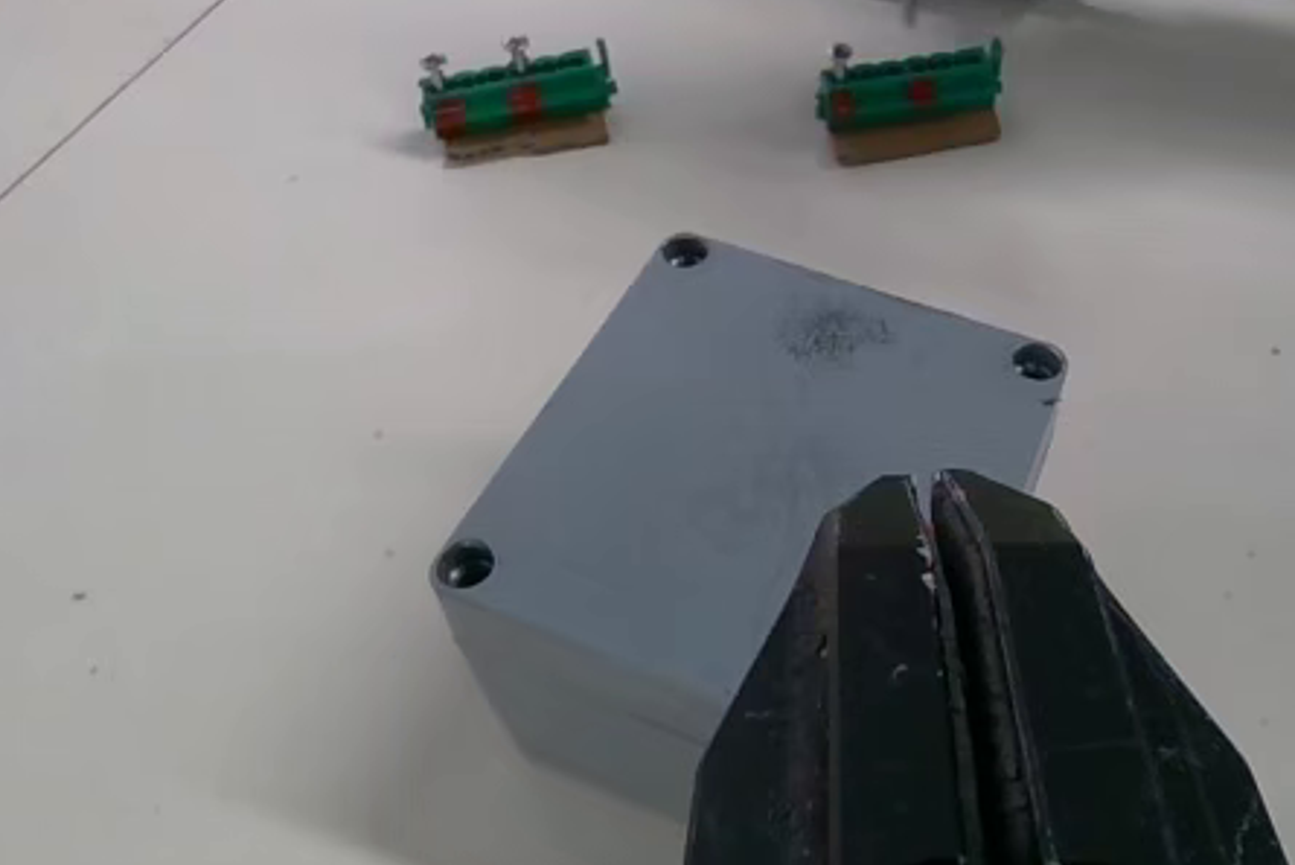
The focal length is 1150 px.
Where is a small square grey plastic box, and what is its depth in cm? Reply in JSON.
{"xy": [618, 572], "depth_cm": 15.8}
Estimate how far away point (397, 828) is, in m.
0.190
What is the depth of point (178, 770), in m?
0.196
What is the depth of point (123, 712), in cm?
20.3
